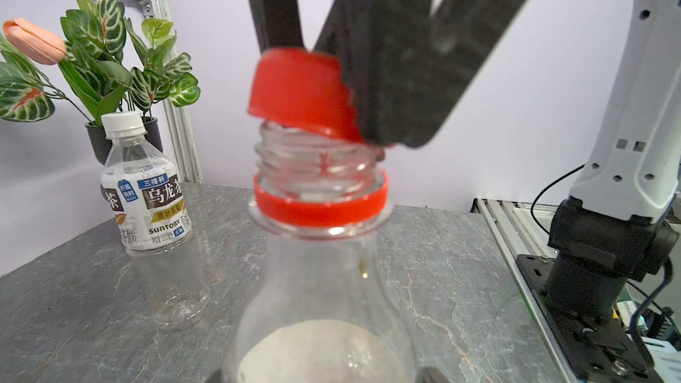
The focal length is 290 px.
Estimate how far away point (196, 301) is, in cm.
33.2
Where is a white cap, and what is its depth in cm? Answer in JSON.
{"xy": [123, 124], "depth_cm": 24.1}
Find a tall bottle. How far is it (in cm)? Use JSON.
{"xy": [141, 176], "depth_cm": 25.1}
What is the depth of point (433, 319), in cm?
33.5
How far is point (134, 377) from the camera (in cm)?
27.4
